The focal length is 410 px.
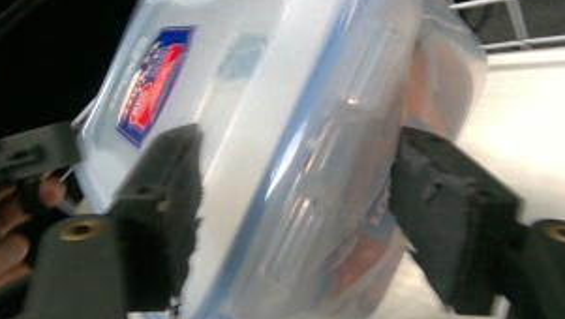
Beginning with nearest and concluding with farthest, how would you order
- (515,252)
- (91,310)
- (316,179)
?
1. (91,310)
2. (515,252)
3. (316,179)

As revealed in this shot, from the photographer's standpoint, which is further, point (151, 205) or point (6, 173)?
point (6, 173)

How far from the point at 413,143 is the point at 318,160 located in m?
0.024

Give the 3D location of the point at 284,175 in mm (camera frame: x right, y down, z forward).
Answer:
(0, 4, 101)

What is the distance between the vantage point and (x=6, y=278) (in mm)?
257

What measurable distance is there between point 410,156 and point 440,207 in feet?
0.058

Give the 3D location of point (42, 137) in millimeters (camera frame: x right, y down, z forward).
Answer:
(-128, -11, 208)

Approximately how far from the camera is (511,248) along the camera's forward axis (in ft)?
0.247

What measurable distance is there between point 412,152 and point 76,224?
0.240 ft

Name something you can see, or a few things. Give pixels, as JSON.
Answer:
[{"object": "container", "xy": [254, 57]}]

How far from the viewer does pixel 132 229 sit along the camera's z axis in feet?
0.253

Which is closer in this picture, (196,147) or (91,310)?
(91,310)

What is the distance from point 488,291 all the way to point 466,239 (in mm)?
12

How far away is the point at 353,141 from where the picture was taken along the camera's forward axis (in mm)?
109

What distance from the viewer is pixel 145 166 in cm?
8.6

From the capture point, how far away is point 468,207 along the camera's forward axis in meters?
0.076

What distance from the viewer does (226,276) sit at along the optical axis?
0.346 ft

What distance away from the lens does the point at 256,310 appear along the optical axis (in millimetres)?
110
